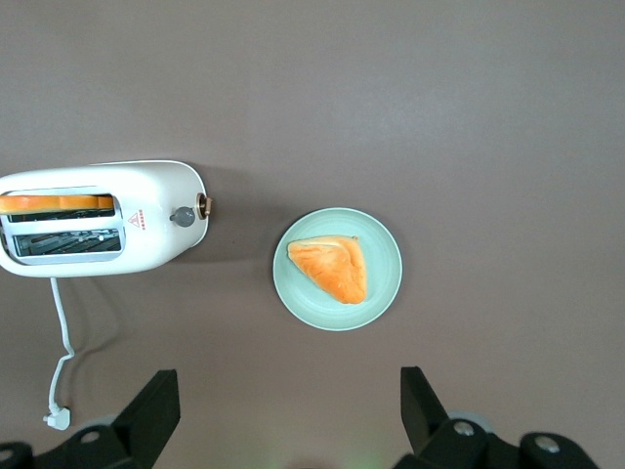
Verify: the point at [257, 49] has smaller depth from the camera than the spot at [184, 217]. Reply YES or NO.
NO
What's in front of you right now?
I see a white toaster with bread in one slot and its cord unplugged, next to a pale green plate holding a triangular piece of bread, on a grey-brown surface.
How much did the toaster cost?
I can't tell its price from a photo.
Can you tell how far the point at [57, 373] is from the camera? Answer in cm.
About 64.3 centimeters
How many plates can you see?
I can see one plate.
